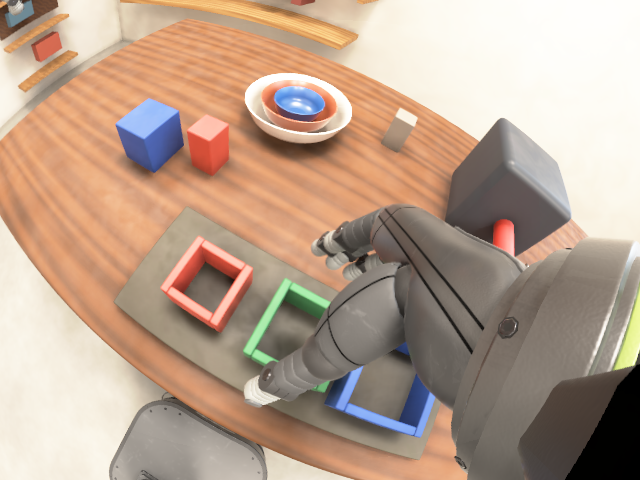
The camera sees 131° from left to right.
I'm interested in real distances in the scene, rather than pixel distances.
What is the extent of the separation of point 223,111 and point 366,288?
50.4cm

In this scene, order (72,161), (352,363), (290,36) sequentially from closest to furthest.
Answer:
(352,363) → (72,161) → (290,36)

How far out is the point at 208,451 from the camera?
0.61 m

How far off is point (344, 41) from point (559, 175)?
4.139 ft

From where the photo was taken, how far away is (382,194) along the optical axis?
0.46 metres

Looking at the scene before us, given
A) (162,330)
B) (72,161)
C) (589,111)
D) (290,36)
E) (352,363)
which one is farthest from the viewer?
(290,36)

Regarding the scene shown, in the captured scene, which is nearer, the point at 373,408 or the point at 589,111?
the point at 373,408

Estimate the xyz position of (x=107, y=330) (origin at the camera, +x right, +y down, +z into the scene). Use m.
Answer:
(-0.257, 0.109, 0.259)

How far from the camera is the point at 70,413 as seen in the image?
2.167 ft

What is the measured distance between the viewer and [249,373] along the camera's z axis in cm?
27.1

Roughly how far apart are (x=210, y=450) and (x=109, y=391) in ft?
1.76

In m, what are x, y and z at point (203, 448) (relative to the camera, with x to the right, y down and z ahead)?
(-0.341, 0.610, 0.612)

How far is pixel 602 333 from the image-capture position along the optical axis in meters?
0.02

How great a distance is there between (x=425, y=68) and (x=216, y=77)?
1.32m

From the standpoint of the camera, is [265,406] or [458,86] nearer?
[265,406]

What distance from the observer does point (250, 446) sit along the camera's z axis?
65.2 centimetres

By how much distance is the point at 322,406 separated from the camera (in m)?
0.27

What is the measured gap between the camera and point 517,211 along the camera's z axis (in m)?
0.35

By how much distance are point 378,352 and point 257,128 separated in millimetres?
468

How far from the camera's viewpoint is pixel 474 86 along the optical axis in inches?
49.93

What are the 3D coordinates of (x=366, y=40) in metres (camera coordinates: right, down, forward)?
(0.272, -1.168, 1.340)

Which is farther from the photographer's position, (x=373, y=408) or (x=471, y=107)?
(x=471, y=107)

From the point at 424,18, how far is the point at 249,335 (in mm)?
1642
